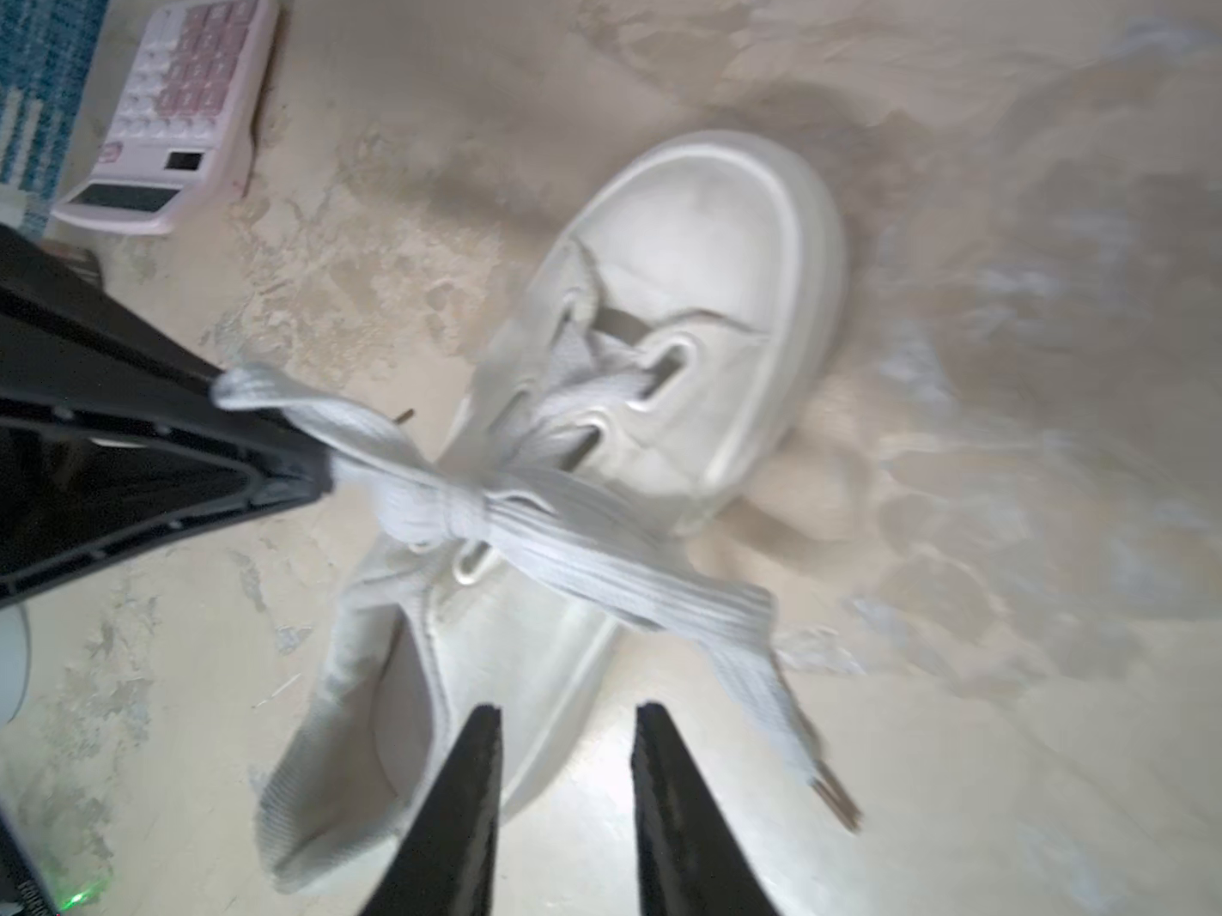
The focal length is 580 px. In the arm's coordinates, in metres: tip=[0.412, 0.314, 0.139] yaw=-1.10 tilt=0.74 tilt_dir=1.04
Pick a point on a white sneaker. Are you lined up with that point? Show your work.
White sneaker: pixel (654, 359)
Where the gripper would land if lowered straight down: (715, 615)
Error right in the picture ≈ -0.002 m
Error up in the picture ≈ 0.073 m
Picture right, in the arm's axes = (cos(yaw), sin(yaw)) = (cos(-1.10), sin(-1.10)) = (0.454, -0.891)
Picture up, in the arm's axes = (-sin(yaw), cos(yaw)) = (0.891, 0.454)
Move = error right * picture right + error up * picture up = -0.002 * (0.454, -0.891) + 0.073 * (0.891, 0.454) = (0.064, 0.035) m
Target = tip + move = (0.412, 0.314) + (0.064, 0.035) = (0.476, 0.349) m
Length of the move = sqrt(0.064^2 + 0.035^2) = 0.073 m
Lined up (within 0.02 m)? 0.073 >= 0.02, so no
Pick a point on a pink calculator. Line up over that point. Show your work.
Pink calculator: pixel (173, 158)
Where the gripper would land if lowered straight down: (715, 615)
Error right in the picture ≈ -0.284 m
Error up in the picture ≈ 0.214 m
Picture right, in the arm's axes = (cos(yaw), sin(yaw)) = (cos(-1.10), sin(-1.10)) = (0.454, -0.891)
Picture up, in the arm's axes = (-sin(yaw), cos(yaw)) = (0.891, 0.454)
Move = error right * picture right + error up * picture up = -0.284 * (0.454, -0.891) + 0.214 * (0.891, 0.454) = (0.062, 0.350) m
Target = tip + move = (0.412, 0.314) + (0.062, 0.350) = (0.474, 0.664) m
Length of the move = sqrt(0.062^2 + 0.350^2) = 0.355 m
Lined up before the move (within 0.02 m)? 0.355 >= 0.02, so no
